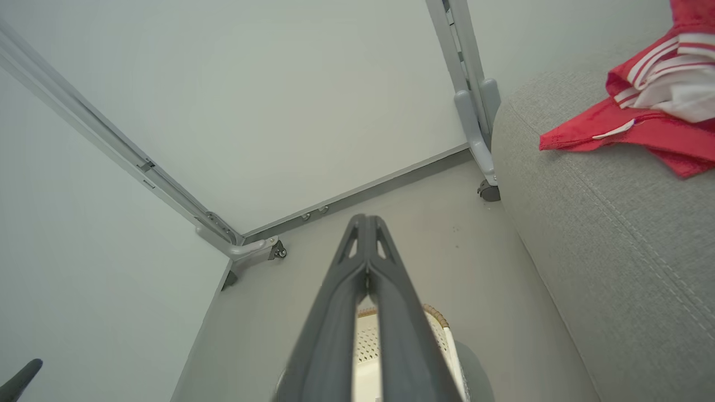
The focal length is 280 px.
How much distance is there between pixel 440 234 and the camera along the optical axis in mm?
720

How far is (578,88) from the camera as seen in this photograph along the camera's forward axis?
326mm

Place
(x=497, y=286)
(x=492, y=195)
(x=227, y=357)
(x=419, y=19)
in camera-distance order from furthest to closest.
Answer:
1. (x=227, y=357)
2. (x=492, y=195)
3. (x=419, y=19)
4. (x=497, y=286)

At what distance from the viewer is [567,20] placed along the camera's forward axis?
0.601 meters

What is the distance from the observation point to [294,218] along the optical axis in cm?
105.2

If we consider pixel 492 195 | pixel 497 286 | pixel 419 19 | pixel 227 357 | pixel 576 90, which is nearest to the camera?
pixel 576 90

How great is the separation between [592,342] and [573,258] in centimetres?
9.3

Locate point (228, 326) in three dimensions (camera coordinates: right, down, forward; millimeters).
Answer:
(-423, 418, 898)

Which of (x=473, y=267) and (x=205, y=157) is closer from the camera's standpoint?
(x=473, y=267)

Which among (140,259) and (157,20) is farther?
(140,259)

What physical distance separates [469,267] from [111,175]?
3.213ft

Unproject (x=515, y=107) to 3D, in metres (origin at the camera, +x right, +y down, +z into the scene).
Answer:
(0.238, -0.139, 0.404)

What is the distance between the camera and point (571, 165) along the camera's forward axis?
28.2 centimetres

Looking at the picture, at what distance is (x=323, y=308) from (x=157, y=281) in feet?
2.970

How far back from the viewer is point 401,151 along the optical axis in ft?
2.767

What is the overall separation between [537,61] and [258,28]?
2.253 feet

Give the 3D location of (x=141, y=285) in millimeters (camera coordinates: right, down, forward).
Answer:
(-573, 226, 714)

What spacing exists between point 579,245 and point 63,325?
0.907m

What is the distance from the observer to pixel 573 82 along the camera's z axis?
337 mm

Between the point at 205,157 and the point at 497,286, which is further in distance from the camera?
the point at 205,157

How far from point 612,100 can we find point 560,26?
1.619 feet

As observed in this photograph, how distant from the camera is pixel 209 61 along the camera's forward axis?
2.297 ft

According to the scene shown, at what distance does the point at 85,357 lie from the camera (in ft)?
1.819
